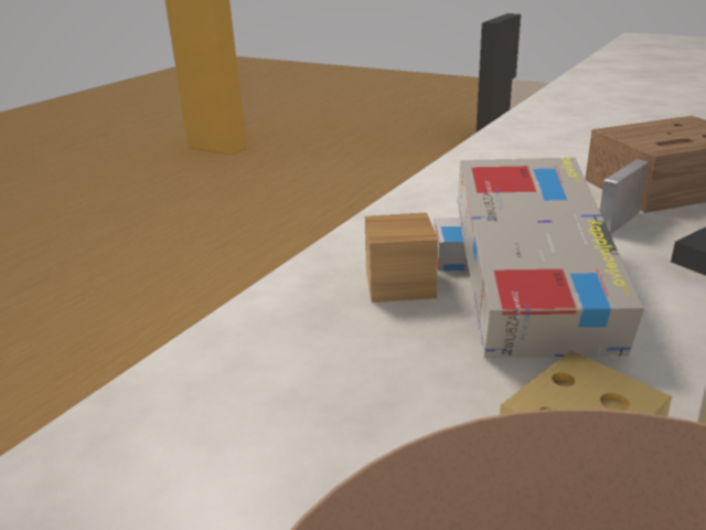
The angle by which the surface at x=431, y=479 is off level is 57°.
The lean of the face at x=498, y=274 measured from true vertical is 78°.
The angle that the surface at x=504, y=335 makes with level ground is 78°.
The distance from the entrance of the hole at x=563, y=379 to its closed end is 0.2 in.
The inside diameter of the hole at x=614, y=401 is 0.5 in.
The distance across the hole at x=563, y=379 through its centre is 0.5 in.
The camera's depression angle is 28°.
